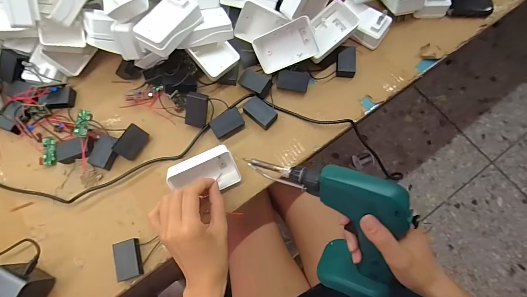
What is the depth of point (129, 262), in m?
0.37
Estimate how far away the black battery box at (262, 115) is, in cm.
44.6
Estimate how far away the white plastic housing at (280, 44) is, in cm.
43.2
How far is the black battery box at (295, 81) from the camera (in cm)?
46.1
